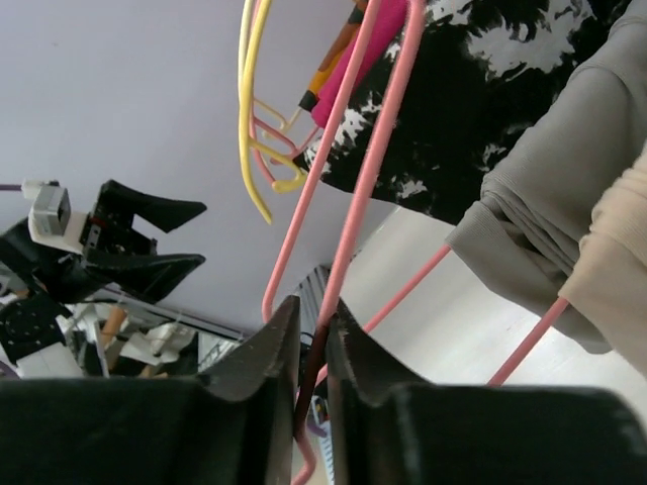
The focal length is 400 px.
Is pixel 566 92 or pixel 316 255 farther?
pixel 316 255

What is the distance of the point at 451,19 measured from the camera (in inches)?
10.74

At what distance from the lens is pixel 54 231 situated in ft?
1.353

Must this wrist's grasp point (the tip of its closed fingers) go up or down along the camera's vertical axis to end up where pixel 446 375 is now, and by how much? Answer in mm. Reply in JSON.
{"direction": "down", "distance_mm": 174}

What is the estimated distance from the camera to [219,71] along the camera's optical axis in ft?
2.156

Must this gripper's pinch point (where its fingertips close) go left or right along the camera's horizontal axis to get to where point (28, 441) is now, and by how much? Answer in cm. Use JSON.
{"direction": "left", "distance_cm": 1.9}

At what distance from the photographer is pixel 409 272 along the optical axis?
73.5 centimetres

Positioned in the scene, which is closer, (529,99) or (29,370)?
(529,99)

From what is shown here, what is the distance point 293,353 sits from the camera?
0.088 meters

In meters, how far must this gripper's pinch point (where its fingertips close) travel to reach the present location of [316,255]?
0.811

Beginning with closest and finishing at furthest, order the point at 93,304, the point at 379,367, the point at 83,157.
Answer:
the point at 379,367, the point at 83,157, the point at 93,304

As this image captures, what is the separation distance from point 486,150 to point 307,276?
70.6 centimetres

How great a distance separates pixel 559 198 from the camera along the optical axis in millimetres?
215

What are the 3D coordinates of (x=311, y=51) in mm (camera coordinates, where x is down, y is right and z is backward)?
(-331, -20, -669)

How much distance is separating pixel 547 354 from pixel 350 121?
0.396 metres

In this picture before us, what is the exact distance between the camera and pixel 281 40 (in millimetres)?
648

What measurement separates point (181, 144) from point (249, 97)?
1.578 feet

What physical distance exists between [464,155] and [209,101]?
507 millimetres

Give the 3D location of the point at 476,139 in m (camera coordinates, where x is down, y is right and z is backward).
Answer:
(-0.087, 0.125, -0.322)

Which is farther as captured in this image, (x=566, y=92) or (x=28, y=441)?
(x=566, y=92)

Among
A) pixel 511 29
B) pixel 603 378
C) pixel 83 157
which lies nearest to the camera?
pixel 511 29

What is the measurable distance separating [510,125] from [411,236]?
45.4cm

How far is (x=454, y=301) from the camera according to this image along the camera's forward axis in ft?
2.074

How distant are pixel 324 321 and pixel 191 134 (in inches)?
26.95

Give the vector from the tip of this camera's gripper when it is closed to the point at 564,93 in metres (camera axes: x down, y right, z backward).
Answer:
(-0.102, 0.133, -0.060)

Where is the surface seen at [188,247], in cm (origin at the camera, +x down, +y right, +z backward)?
(0.2, -29.5, -86.5)

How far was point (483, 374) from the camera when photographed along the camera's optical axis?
1.794 feet
